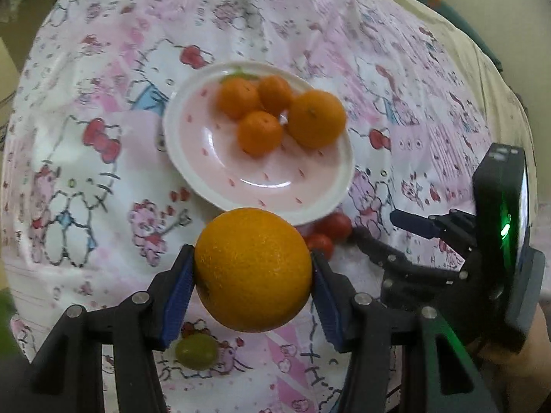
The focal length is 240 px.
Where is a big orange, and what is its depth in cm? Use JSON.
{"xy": [252, 271], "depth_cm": 9.1}
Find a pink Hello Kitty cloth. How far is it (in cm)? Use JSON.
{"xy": [98, 213], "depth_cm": 16.2}
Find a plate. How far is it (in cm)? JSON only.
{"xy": [298, 183], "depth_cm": 23.7}
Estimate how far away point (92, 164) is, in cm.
17.0
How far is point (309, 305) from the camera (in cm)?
19.2
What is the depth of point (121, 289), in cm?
14.9
